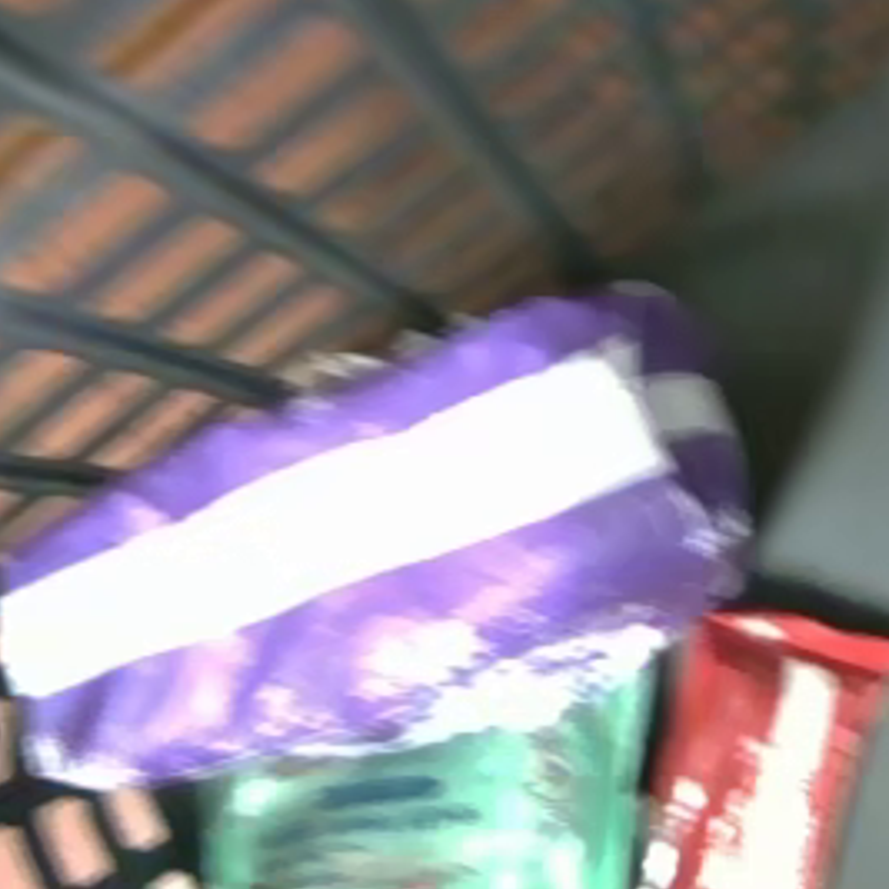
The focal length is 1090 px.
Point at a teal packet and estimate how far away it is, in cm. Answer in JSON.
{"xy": [484, 820], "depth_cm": 24.7}
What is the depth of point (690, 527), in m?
0.18
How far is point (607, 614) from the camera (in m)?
0.19
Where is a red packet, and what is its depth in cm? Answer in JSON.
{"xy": [780, 687], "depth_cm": 27.1}
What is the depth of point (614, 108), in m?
0.22
